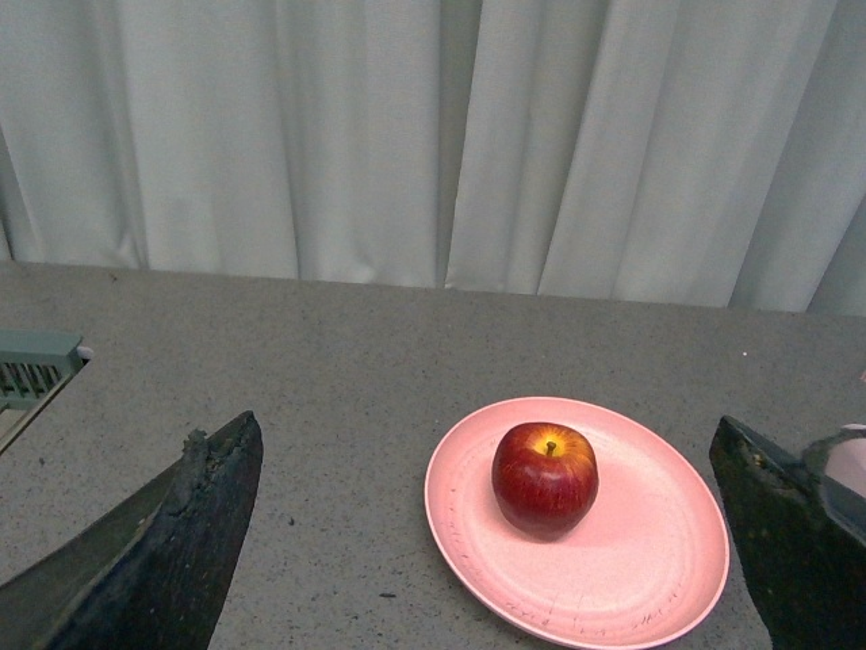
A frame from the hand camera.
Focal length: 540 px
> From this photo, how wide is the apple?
7.6 cm.
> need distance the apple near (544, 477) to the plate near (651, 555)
11.0 cm.
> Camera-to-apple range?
37.2 cm.
